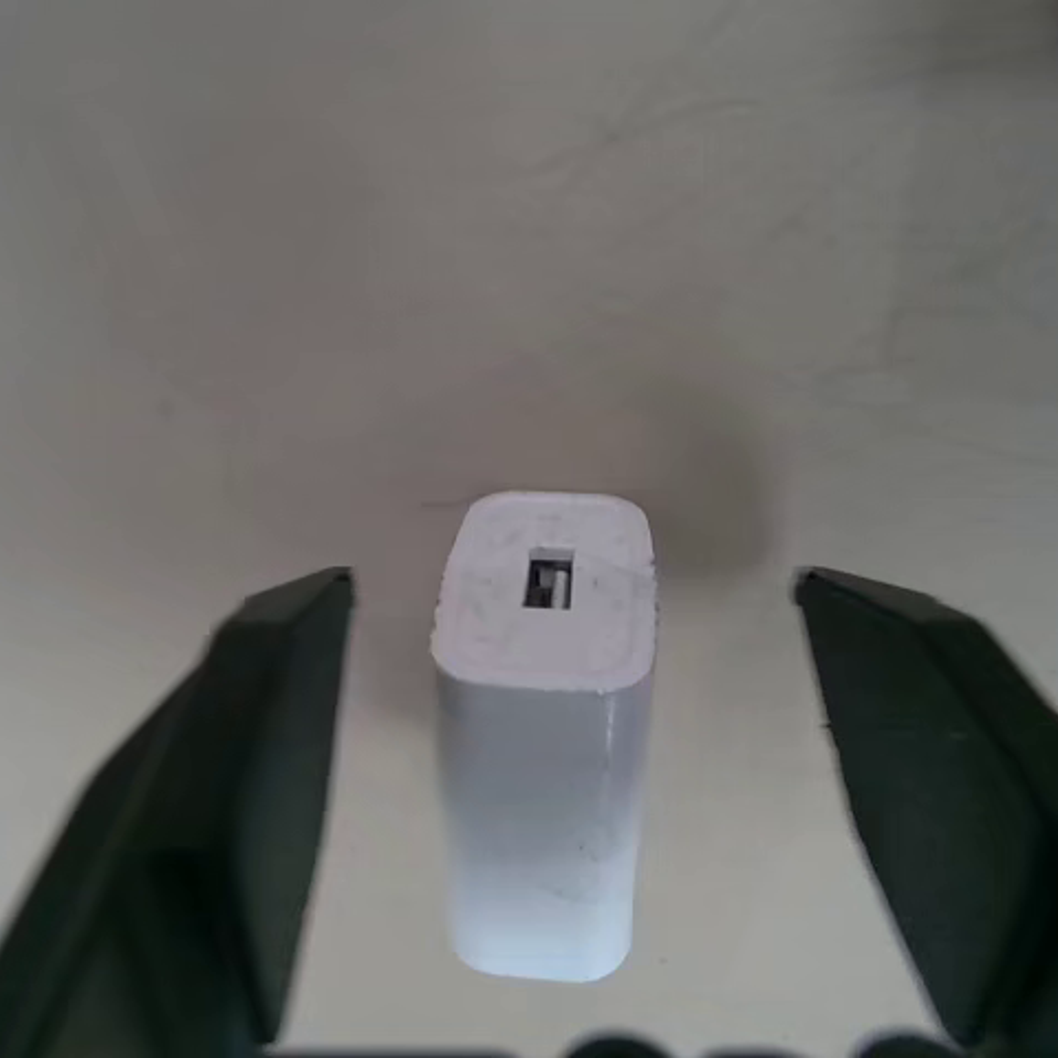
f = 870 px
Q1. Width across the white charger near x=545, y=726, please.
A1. ~22 millimetres.

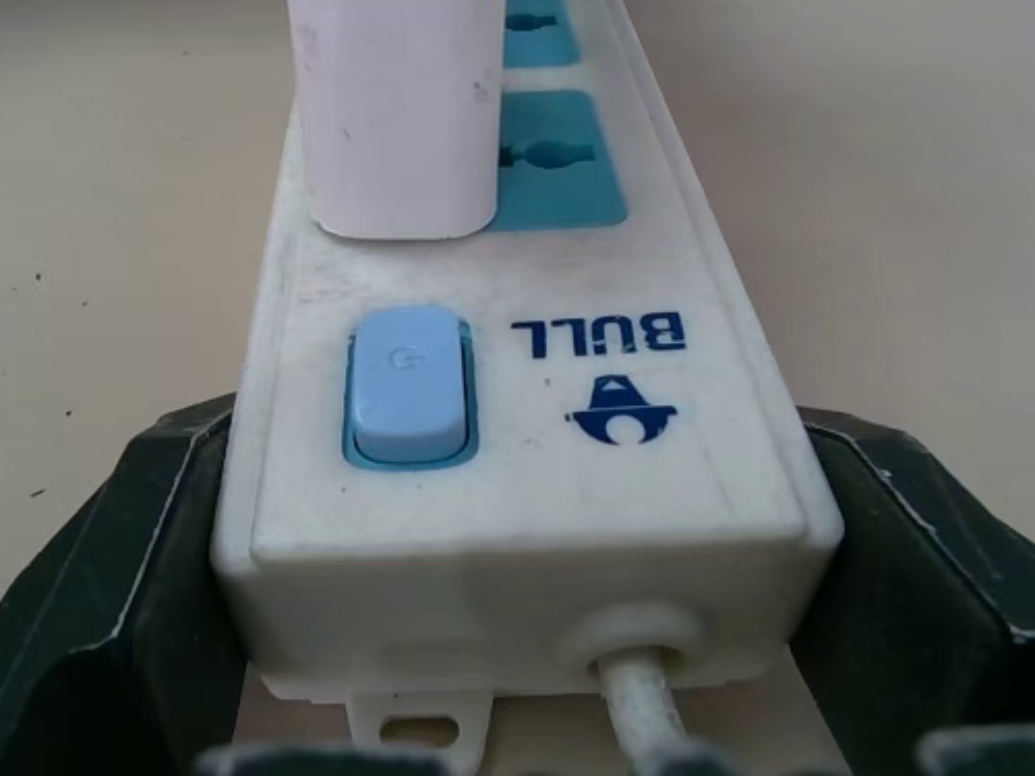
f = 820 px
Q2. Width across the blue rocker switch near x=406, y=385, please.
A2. ~12 millimetres.

